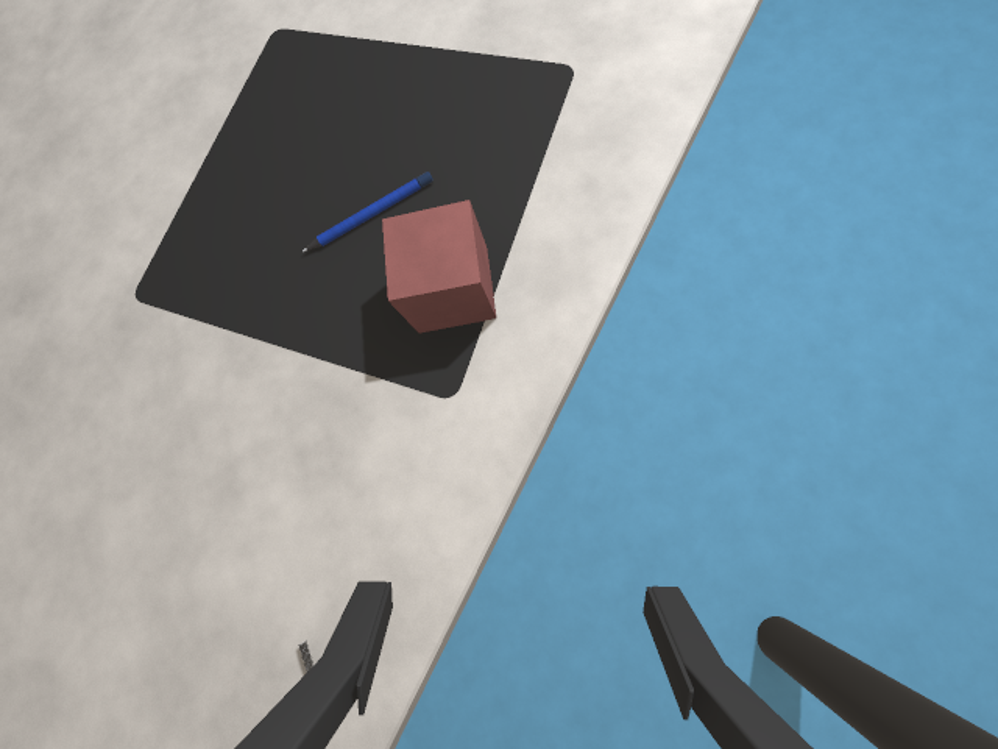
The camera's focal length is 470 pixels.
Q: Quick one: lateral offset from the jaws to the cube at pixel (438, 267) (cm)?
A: left: 4.1 cm
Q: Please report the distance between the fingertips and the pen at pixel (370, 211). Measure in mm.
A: approx. 308 mm
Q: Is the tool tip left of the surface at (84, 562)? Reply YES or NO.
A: NO
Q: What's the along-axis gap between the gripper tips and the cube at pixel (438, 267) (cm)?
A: approx. 16.9 cm
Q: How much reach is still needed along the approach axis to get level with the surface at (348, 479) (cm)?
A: approx. 16.1 cm
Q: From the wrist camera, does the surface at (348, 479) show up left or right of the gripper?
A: left
